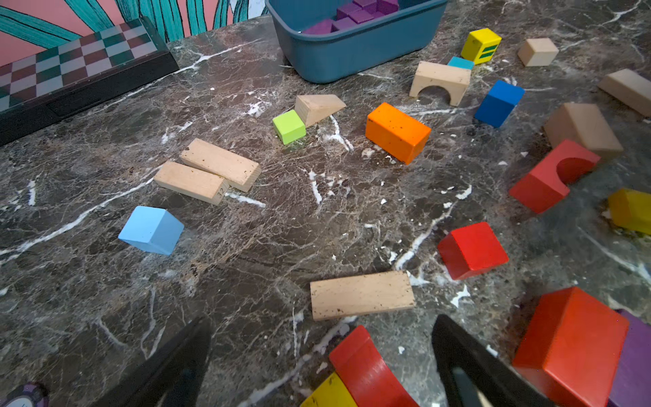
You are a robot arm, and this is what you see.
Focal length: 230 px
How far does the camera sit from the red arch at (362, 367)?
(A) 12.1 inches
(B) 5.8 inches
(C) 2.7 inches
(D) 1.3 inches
(B) 5.8 inches
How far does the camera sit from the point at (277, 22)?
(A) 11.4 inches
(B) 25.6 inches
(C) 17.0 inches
(A) 11.4 inches
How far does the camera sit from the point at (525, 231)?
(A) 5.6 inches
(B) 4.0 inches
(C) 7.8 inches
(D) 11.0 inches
(C) 7.8 inches
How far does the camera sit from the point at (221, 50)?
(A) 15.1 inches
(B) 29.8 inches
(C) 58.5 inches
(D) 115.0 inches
(A) 15.1 inches
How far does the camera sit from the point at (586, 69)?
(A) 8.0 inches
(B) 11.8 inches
(B) 11.8 inches
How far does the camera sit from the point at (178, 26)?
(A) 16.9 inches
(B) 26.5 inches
(A) 16.9 inches
